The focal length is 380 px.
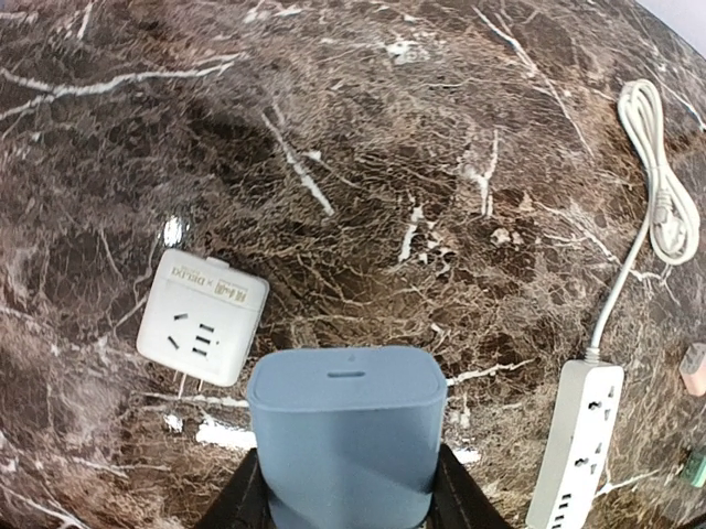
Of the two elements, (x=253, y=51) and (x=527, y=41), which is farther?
(x=527, y=41)

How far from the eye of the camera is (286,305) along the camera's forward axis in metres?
0.236

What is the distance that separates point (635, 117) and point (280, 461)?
0.392m

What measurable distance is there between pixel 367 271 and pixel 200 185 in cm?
12.3

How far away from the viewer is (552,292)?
26.5 centimetres

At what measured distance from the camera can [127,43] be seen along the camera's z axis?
0.224 meters

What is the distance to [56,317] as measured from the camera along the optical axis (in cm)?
21.2

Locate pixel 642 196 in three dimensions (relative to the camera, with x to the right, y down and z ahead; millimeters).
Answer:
(292, -68, 286)

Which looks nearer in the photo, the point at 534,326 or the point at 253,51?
the point at 253,51

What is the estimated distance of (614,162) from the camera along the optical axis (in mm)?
281

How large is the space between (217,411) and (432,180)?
0.214 m

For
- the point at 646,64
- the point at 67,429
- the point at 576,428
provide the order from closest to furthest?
the point at 67,429
the point at 576,428
the point at 646,64

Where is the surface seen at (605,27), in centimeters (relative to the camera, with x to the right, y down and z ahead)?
(29.1, -26.7, 29.2)

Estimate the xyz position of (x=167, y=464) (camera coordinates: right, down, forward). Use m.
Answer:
(-0.124, 0.139, 0.220)

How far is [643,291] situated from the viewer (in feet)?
0.927

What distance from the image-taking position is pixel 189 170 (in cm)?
23.0

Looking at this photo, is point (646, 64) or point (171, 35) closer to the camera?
point (171, 35)

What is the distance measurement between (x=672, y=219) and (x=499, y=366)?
21.6cm

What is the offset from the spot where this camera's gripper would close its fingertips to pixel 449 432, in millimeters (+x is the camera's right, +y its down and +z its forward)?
(74, 67, 157)

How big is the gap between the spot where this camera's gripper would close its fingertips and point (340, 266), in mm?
159

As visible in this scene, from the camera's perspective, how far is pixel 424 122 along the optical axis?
25.4 cm

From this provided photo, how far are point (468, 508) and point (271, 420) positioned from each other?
0.141 ft

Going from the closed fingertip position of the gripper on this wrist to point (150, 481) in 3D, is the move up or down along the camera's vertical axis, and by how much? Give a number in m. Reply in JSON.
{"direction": "down", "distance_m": 0.101}

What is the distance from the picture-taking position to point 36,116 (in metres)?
0.212

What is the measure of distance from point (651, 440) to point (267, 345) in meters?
0.408

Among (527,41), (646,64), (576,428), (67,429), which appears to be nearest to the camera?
(67,429)

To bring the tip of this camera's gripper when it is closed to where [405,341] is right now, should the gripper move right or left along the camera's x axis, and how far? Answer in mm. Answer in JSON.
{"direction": "right", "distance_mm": 38}
